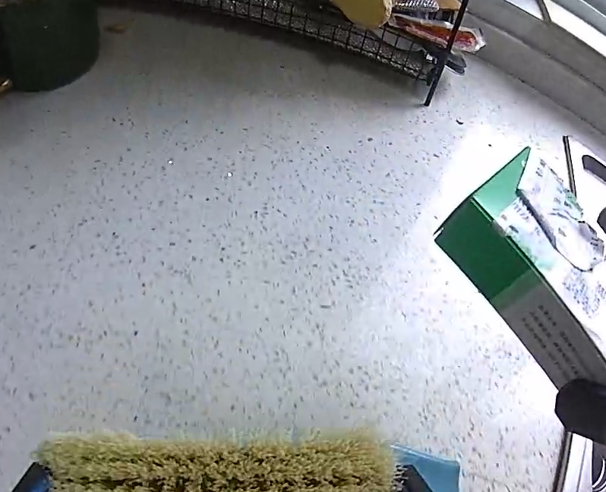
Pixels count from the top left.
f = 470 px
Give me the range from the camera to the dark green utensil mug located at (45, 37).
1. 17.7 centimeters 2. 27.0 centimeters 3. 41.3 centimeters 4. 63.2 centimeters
2.
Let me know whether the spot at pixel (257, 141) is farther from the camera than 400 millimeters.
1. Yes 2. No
2.
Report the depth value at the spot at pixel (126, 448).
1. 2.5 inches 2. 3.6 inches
2.
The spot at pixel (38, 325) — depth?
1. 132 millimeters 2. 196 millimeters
2.
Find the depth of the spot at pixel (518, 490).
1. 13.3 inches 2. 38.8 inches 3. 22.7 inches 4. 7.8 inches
4.
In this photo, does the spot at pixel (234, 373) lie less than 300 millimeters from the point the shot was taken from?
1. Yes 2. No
1.
